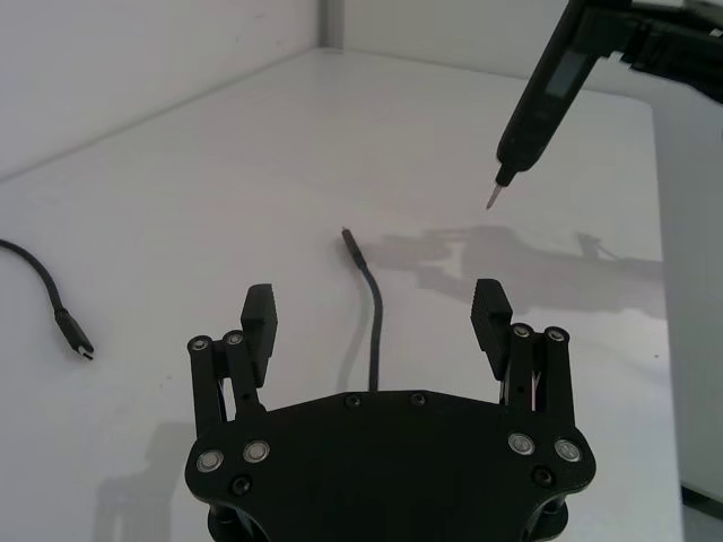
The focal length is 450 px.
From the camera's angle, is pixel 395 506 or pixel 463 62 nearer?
pixel 395 506

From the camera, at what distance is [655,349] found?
10.46 inches

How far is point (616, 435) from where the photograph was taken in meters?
0.224

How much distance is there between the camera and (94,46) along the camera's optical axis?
1.573 ft

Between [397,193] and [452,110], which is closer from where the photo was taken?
[397,193]

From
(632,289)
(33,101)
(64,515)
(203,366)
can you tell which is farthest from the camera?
(33,101)

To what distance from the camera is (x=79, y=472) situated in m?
0.208

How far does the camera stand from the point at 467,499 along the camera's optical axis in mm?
90

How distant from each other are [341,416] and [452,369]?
0.154 metres

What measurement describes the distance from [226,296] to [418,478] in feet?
0.742

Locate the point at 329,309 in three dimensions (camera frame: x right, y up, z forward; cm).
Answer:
(-2.0, -2.4, 28.4)

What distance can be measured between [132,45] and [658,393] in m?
0.611

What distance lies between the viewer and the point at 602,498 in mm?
202

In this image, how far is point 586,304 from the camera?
295 millimetres

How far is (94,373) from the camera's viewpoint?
0.248 metres

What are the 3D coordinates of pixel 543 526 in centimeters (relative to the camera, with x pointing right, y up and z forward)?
(4.1, -5.6, 9.8)

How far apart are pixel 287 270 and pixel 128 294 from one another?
0.106m
